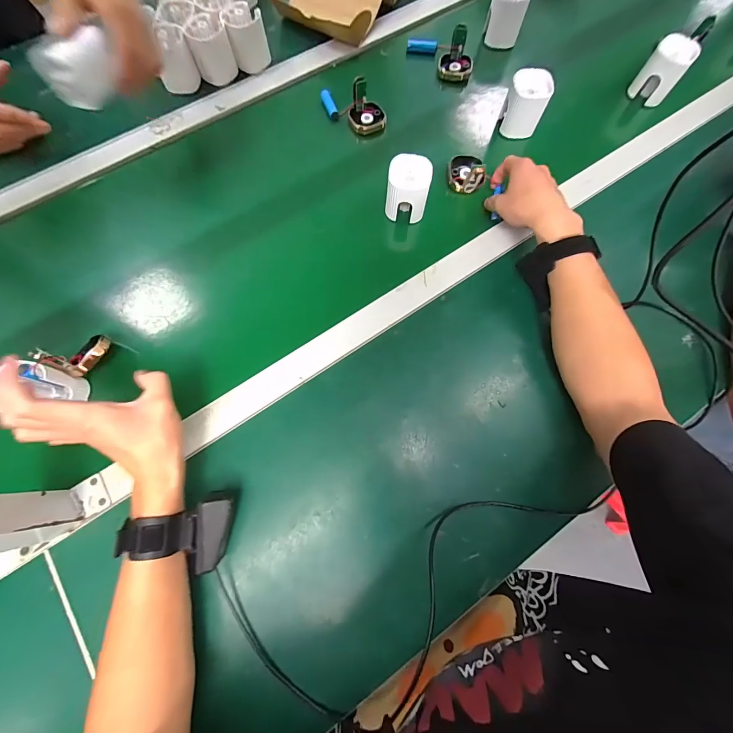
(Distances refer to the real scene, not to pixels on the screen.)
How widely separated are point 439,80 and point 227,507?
72.6 centimetres

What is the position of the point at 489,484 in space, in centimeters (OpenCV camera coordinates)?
(13.9, 13.3, 38.6)

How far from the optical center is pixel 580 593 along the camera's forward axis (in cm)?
26.8

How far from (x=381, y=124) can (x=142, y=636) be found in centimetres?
69.2

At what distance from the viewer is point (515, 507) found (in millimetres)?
378

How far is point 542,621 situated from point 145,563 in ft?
1.139

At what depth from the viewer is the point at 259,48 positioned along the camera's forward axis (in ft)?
1.820

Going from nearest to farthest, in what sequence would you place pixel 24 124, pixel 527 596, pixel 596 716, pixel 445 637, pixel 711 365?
pixel 596 716 < pixel 527 596 < pixel 445 637 < pixel 711 365 < pixel 24 124

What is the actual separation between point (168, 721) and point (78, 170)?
27.44 inches

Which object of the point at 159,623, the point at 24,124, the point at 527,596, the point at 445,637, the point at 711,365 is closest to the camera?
the point at 159,623

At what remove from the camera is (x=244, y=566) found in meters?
0.355

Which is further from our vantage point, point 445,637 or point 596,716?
point 445,637

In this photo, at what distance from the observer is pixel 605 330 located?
1.169ft

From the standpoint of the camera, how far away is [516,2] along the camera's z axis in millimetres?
556

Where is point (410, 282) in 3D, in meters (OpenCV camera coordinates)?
(0.059, -0.113, 0.461)

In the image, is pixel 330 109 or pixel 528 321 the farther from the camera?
pixel 330 109

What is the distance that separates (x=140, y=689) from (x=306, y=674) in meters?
0.141

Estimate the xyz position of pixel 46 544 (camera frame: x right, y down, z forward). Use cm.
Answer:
(-33.8, 18.8, 36.1)

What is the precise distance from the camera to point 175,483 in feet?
1.051

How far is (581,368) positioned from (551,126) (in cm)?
61.7

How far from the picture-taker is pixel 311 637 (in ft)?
1.122

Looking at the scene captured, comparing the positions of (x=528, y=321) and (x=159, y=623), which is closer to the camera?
(x=159, y=623)

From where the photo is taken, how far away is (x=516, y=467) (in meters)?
0.389
